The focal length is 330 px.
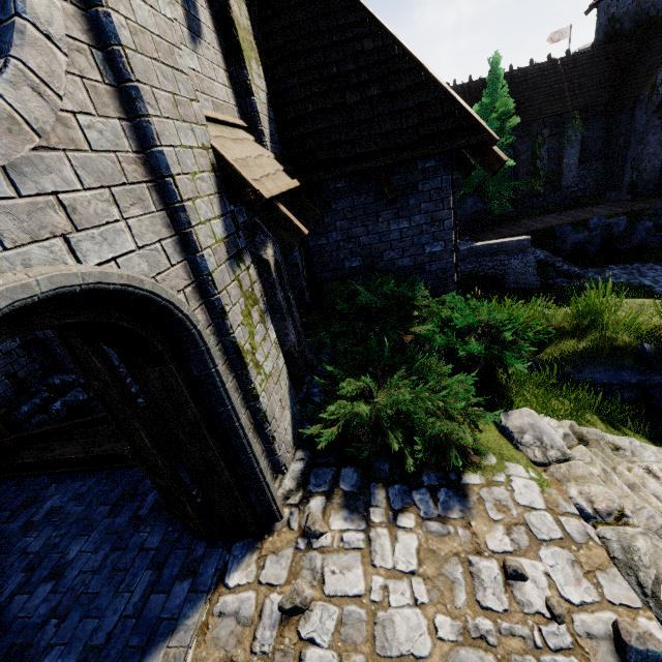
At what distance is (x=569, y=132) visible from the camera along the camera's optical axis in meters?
22.2

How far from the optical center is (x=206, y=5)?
3.94 m

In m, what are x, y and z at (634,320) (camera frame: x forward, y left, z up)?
(6.42, -5.89, 0.21)

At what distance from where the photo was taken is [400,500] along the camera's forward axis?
11.4 feet

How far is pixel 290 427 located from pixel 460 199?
22.4 meters

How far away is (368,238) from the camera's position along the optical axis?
6395 millimetres

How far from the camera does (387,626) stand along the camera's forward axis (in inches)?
98.9

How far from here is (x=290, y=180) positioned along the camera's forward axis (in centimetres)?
473

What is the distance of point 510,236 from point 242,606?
22374 mm

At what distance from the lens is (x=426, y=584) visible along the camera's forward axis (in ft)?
9.05

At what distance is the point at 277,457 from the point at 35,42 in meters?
3.51

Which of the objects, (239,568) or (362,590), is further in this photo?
(239,568)

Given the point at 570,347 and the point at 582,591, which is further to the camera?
the point at 570,347

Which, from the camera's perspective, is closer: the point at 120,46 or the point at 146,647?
the point at 120,46

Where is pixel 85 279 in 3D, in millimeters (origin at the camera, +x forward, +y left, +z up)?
(1535, 1139, 237)

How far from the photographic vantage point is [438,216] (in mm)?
6098

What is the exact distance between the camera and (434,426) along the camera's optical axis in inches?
143

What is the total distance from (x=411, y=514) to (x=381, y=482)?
0.44m

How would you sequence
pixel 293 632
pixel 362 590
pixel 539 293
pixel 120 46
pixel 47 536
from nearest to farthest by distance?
1. pixel 120 46
2. pixel 293 632
3. pixel 362 590
4. pixel 47 536
5. pixel 539 293

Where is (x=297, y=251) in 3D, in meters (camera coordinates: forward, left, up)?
(5.67, 0.58, 1.36)

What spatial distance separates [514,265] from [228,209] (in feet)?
59.3

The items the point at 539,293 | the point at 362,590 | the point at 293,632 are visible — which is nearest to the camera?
the point at 293,632

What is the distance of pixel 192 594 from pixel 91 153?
346 cm
